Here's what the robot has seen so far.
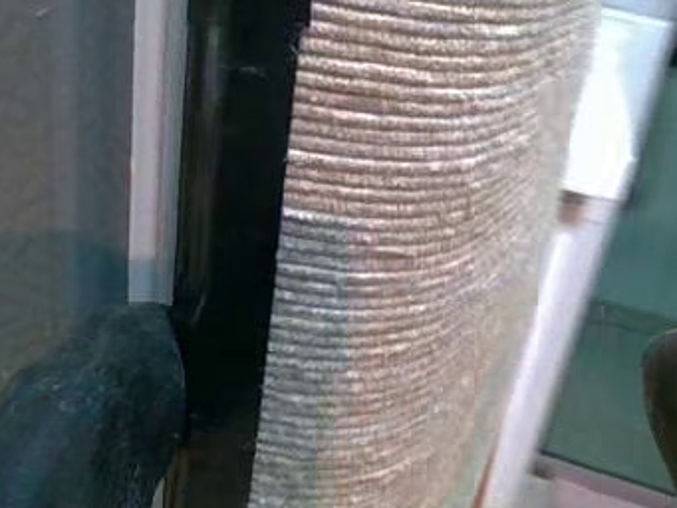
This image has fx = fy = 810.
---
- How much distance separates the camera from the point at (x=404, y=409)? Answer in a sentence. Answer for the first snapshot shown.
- Measured from the camera, the point at (x=404, y=409) is 11.0 centimetres away.
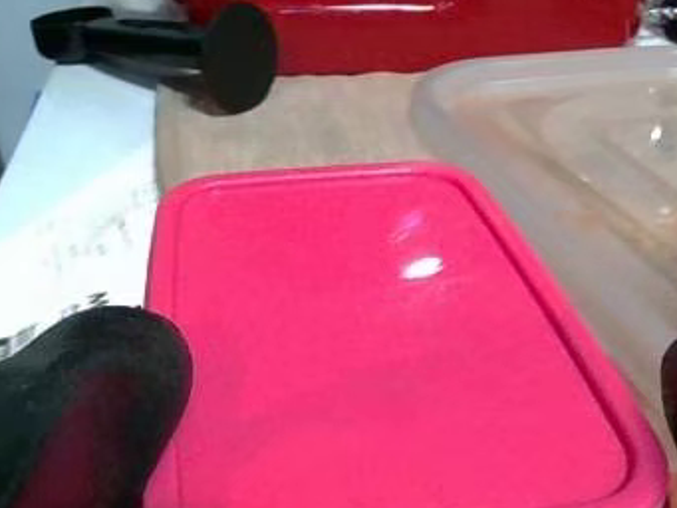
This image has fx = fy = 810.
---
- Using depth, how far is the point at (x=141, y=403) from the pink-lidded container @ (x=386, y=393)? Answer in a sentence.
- The point at (x=141, y=403) and the pink-lidded container @ (x=386, y=393) are 3.3 centimetres apart.
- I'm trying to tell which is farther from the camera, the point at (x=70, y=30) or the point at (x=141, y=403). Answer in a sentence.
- Between the point at (x=141, y=403) and the point at (x=70, y=30), the one that lies farther from the camera is the point at (x=70, y=30).
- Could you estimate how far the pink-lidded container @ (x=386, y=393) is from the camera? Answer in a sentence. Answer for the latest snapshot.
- From where the picture was taken, the pink-lidded container @ (x=386, y=393) is about 10.8 centimetres away.
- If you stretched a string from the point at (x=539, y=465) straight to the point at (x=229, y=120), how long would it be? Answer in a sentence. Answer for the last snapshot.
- The point at (x=229, y=120) lies at a distance from the point at (x=539, y=465) of about 28.6 centimetres.
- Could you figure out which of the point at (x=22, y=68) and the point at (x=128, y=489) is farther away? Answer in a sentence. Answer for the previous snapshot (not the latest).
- Of the point at (x=22, y=68) and the point at (x=128, y=489), the camera is farther from the point at (x=22, y=68).
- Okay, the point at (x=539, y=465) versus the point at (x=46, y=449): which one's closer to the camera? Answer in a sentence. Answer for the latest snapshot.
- Of the point at (x=539, y=465) and the point at (x=46, y=449), the lower depth value goes to the point at (x=46, y=449).
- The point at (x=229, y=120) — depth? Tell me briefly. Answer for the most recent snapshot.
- The depth at the point at (x=229, y=120) is 35.9 centimetres.
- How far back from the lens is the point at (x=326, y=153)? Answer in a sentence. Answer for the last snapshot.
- The distance between the lens and the point at (x=326, y=153) is 33.4 centimetres.
